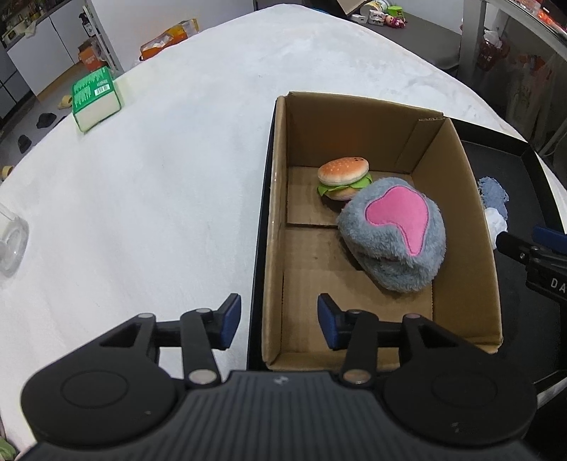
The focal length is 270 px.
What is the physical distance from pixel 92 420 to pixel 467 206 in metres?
0.216

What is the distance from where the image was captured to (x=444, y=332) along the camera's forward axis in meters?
0.073

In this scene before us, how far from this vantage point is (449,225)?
17.3 cm

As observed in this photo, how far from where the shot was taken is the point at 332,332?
97 millimetres

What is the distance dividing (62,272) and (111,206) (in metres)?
0.109

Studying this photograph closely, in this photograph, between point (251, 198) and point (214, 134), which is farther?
point (214, 134)

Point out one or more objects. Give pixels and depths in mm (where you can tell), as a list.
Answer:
- clear glass (11, 241)
- plush burger (344, 177): 199 mm
- cardboard box (276, 227): 134 mm
- white cloth-covered table (160, 160): 295 mm

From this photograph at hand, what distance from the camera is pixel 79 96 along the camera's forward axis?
324 millimetres

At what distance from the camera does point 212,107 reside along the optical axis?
1.071 ft

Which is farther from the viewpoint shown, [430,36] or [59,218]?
[430,36]

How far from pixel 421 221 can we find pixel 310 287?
99 mm

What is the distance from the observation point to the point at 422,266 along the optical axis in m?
0.145

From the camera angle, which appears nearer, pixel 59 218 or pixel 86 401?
pixel 86 401

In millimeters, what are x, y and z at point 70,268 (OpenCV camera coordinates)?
(-254, 40, 245)

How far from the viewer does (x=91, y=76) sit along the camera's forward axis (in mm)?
344

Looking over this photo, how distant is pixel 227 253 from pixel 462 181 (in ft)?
0.671

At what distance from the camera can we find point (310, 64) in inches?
13.98

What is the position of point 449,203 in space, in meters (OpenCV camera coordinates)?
(0.132, -0.025, 0.174)
